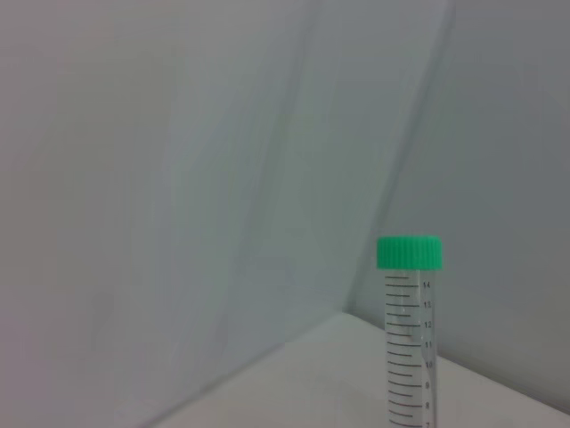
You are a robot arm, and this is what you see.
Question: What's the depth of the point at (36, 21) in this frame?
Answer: That's 11.3 inches.

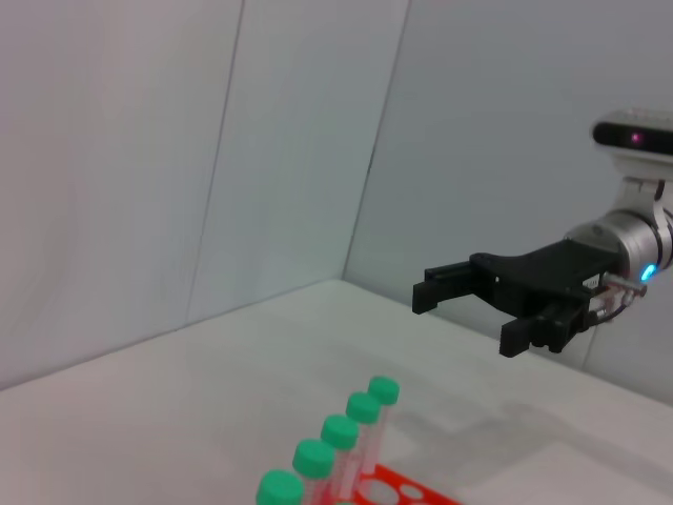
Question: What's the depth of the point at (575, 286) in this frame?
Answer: That's 17.5 inches.

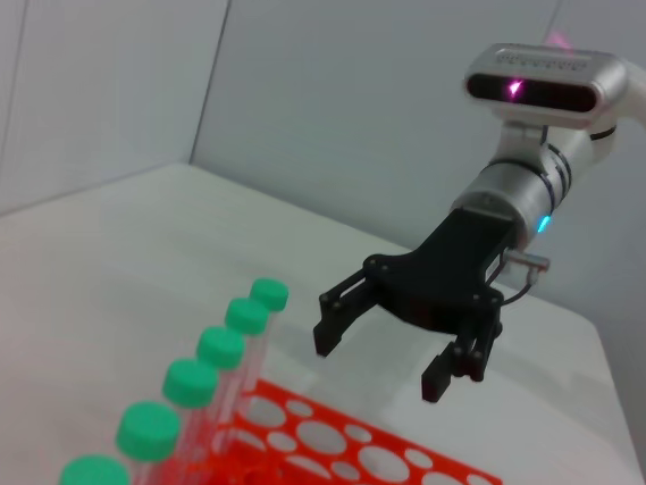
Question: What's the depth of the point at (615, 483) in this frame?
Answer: That's 21.2 inches.

